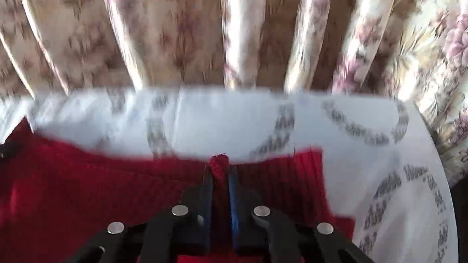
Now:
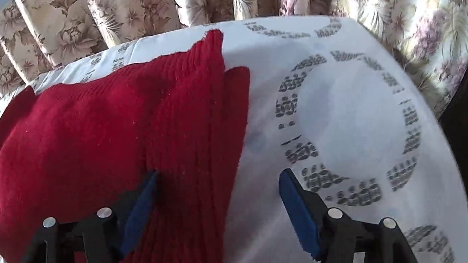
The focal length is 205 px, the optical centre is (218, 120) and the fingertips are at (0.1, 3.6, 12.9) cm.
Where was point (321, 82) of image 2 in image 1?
[396, 213]
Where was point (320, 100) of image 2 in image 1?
[394, 237]
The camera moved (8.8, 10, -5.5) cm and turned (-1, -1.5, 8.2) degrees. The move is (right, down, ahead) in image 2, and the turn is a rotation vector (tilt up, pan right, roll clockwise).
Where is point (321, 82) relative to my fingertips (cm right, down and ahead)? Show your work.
Match in image 1: (396, 213)
Lens distortion: too large to triangulate
Estimated depth ≈ 17.9 cm
Right of the camera ≈ 10.1 cm
Down from the camera ≈ -3.7 cm
From the fingertips = (right, down, depth) - fingertips = (10.1, -3.7, 17.9) - (0.1, 3.6, 12.9) = (10.0, -7.3, 5.0) cm
If I closed now, would that point be between the fingertips? no
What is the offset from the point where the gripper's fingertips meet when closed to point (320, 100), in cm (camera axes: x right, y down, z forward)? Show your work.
Match in image 1: (394, 237)
Lens distortion: too large to triangulate
Estimated depth ≈ 16.7 cm
Right of the camera ≈ 9.2 cm
Down from the camera ≈ -1.8 cm
From the fingertips = (right, down, depth) - fingertips = (9.2, -1.8, 16.7) - (0.1, 3.6, 12.9) = (9.1, -5.4, 3.8) cm
If I closed now, would that point be between the fingertips? no
